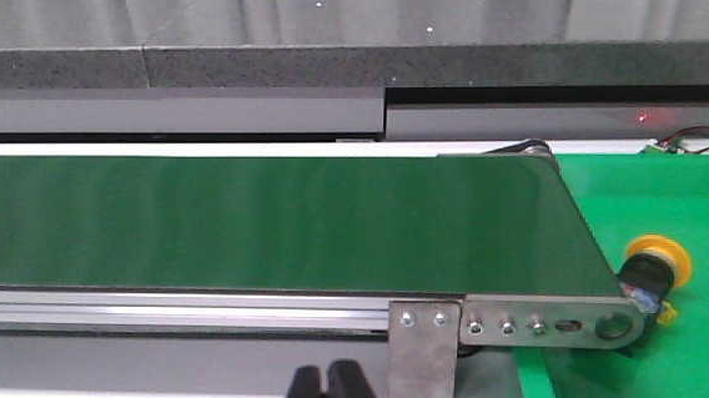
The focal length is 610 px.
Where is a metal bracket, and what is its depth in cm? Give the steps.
Pixel: (423, 327)
Endpoints: (390, 352), (456, 354)
Apparent size = √((456 - 390)² + (354 - 352)²) = 66 px
Real size ≈ 3.2 cm
Depth = focal length × real size / apparent size = 610 × 3.2 / 66 = 29.6 cm
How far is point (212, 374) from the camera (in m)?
0.353
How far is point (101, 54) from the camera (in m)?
0.569
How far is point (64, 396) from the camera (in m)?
0.343
